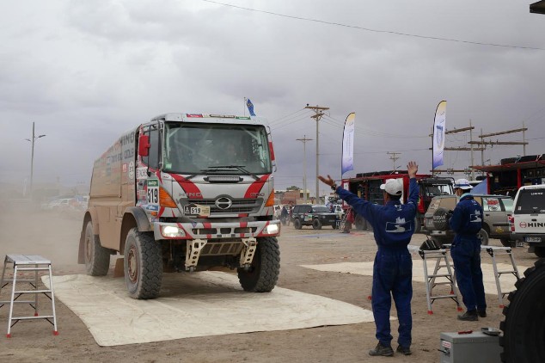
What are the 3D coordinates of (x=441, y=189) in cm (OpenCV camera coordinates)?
(863, 42, 3036)

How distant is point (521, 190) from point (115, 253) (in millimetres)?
10624

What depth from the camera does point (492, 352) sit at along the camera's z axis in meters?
5.35

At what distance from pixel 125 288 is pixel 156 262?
6.89ft

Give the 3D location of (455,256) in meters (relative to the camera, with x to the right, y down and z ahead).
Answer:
(2.60, 1.07, 8.46)

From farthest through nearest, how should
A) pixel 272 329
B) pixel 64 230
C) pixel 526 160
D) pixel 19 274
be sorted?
pixel 64 230
pixel 526 160
pixel 19 274
pixel 272 329

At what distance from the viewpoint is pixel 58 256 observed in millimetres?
19547

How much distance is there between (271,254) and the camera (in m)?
10.6

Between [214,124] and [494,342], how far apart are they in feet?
20.1

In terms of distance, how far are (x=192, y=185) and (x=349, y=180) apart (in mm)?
27915

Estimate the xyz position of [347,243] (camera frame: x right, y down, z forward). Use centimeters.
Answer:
(311, 258, 2456)

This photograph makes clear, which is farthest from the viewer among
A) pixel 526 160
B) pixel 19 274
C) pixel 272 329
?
pixel 526 160

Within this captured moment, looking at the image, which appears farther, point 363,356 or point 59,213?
point 59,213

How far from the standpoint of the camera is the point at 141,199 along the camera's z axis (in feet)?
34.2

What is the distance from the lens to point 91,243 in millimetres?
13719

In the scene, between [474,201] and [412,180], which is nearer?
[412,180]

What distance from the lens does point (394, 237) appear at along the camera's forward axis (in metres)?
6.46

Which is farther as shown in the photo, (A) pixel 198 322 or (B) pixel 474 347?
(A) pixel 198 322

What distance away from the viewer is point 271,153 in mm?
10344

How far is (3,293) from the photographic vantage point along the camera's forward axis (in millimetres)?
11016

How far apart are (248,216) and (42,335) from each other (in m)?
3.78

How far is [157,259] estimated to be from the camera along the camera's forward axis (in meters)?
9.88

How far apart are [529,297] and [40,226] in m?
34.4
